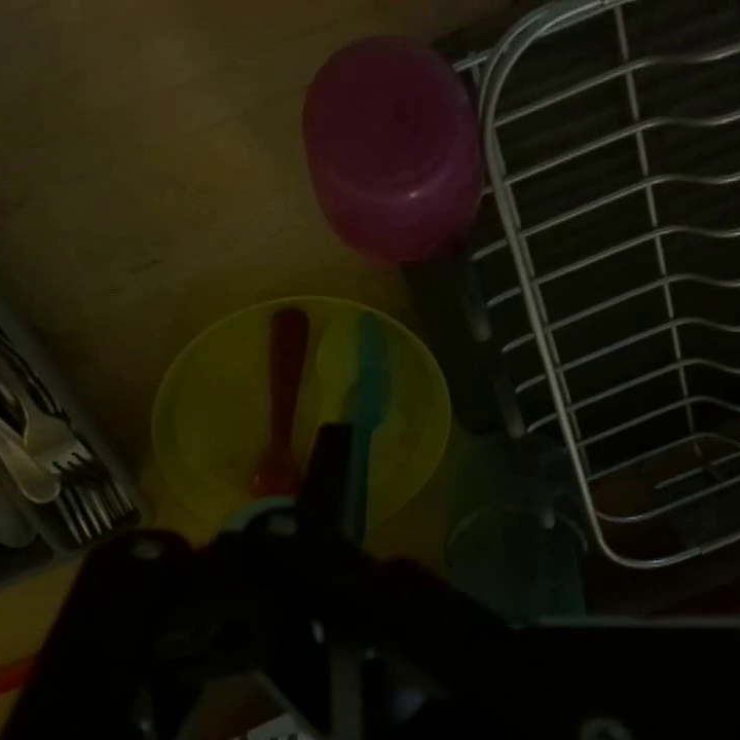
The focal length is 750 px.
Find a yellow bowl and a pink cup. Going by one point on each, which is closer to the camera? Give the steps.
Yellow bowl: at (212, 399), depth ≈ 46.6 cm
Pink cup: at (394, 160), depth ≈ 25.6 cm
Compare the depths: 25.6 < 46.6
Answer: pink cup
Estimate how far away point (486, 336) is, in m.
0.32
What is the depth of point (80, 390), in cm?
45.2
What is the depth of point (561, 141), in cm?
37.7
